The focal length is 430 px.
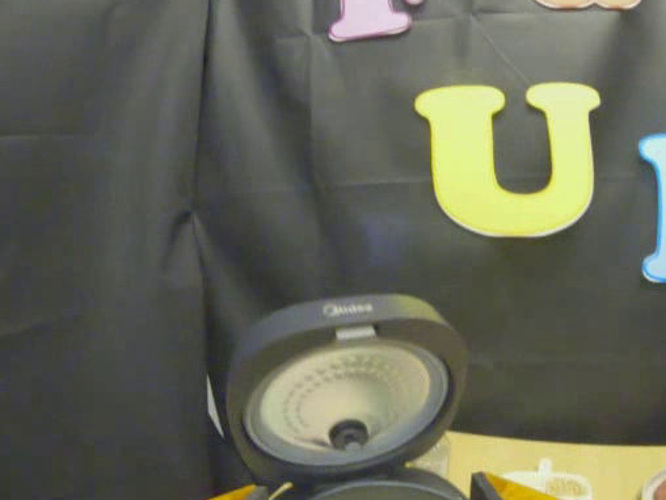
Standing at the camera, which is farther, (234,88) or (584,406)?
(234,88)

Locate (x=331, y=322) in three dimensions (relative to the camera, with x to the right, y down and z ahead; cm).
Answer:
(-0.2, 6.6, 33.3)

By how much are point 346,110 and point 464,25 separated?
341 millimetres

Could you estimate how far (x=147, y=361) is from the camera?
828 millimetres

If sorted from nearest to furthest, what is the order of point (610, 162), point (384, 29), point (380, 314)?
point (380, 314) < point (610, 162) < point (384, 29)

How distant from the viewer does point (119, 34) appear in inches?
30.66

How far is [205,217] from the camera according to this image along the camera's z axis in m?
0.99

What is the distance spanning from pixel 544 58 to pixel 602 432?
88.5 centimetres

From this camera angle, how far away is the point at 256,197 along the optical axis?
3.059ft

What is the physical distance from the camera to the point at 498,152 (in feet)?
2.44

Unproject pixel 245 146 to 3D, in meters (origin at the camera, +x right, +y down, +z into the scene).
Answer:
(-0.205, -0.276, 0.940)

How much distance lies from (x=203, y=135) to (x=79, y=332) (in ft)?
1.96

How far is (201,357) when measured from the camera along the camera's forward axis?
94.5 cm

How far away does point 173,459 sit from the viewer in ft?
2.71

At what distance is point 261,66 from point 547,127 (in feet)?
2.21

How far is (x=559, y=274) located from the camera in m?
0.70

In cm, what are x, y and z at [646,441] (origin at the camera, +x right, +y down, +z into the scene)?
(66.3, 44.7, 61.5)

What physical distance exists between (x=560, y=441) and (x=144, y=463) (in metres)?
0.92

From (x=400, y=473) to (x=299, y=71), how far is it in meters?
0.92

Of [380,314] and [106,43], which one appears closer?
[380,314]

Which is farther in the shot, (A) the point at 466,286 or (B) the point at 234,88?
(B) the point at 234,88

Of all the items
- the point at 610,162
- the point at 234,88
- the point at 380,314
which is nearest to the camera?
the point at 380,314

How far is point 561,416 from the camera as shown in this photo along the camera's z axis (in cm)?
69.5
